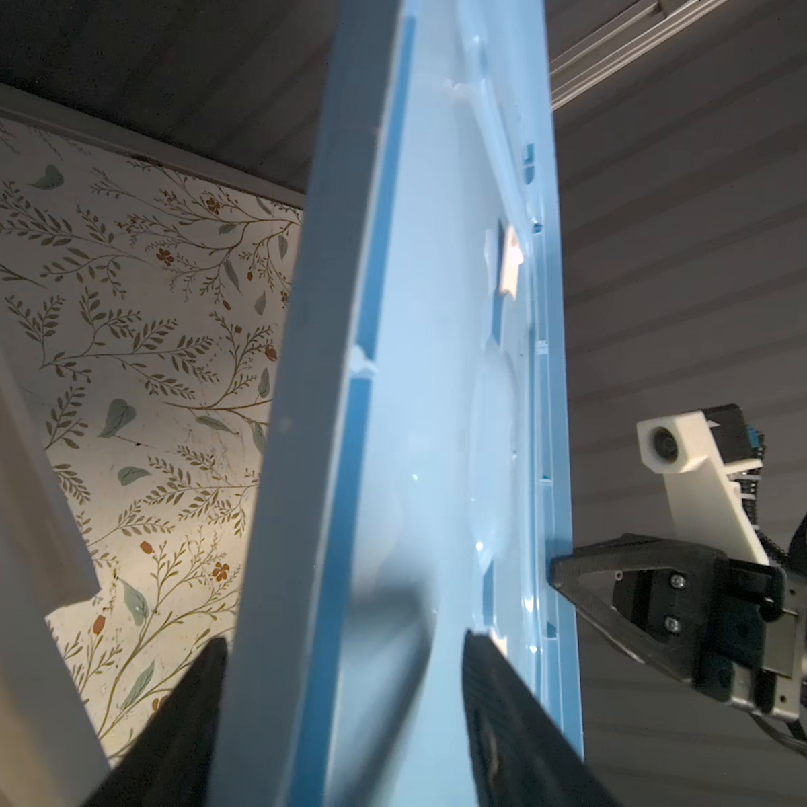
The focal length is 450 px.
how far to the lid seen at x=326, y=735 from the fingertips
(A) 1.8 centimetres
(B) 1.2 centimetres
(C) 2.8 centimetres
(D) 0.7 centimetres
C

